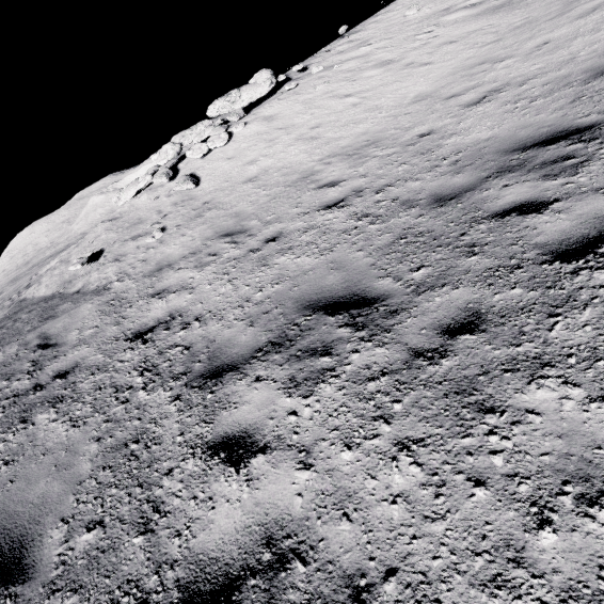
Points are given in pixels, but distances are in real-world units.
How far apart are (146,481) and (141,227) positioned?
8.48m

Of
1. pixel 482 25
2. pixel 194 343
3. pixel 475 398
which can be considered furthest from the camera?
pixel 482 25

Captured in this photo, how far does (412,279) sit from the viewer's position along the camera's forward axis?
3902mm

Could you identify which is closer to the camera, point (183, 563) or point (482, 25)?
point (183, 563)

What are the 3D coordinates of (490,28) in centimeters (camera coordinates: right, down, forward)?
(601, -877, 1068)

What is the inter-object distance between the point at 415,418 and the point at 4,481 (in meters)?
4.75

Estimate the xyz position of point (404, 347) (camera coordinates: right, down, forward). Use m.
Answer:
(0.94, 0.41, 3.16)

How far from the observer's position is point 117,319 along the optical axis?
6338 mm

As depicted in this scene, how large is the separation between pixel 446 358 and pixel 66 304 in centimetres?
855

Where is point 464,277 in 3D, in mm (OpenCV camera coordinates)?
(1676, -255, 3539)

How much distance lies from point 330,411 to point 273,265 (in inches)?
126

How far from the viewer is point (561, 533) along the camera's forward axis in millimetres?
1820

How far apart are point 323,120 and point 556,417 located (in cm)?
1059

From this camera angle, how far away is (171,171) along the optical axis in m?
12.0

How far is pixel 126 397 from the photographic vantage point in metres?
4.57

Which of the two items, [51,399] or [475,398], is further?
[51,399]

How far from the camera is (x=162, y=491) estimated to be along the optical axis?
3.16 m

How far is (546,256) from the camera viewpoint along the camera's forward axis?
129 inches

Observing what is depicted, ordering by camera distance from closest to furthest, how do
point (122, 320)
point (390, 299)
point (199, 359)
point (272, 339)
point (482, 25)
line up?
point (390, 299)
point (272, 339)
point (199, 359)
point (122, 320)
point (482, 25)

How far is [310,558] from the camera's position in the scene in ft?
7.34

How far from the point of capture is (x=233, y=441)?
3.23 m

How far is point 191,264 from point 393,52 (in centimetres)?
1159

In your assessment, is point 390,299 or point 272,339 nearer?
point 390,299
